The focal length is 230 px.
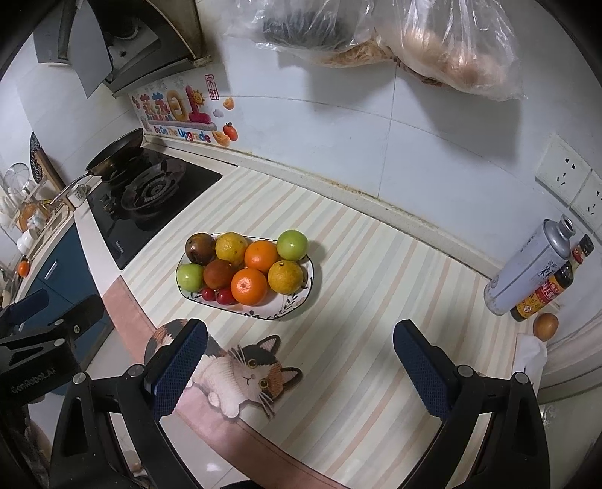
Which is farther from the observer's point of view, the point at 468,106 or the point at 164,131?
the point at 164,131

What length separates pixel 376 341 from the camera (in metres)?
0.350

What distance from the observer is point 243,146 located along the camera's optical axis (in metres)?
0.599

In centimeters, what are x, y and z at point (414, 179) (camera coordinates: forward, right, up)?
(37.6, 21.3, 14.1)

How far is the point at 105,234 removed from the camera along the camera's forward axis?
0.562m

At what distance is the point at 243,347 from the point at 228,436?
160mm

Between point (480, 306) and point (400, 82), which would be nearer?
point (400, 82)

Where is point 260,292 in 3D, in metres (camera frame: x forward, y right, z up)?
(0.371, -0.063, -0.058)

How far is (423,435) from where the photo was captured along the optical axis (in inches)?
9.67

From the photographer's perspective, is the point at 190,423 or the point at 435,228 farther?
the point at 435,228

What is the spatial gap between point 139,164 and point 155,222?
454mm

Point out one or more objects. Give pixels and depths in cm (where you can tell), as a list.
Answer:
- white oval plate [289, 307]: 37.7 cm
- sauce bottle [549, 285]
- egg [545, 325]
- grey can [527, 263]

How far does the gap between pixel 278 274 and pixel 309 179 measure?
10.93 inches

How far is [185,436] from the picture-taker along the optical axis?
0.819m

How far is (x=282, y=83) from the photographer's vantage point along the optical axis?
1.216 ft

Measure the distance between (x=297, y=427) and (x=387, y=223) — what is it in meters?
0.436

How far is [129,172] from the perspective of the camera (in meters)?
0.712

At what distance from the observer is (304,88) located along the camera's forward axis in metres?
0.356
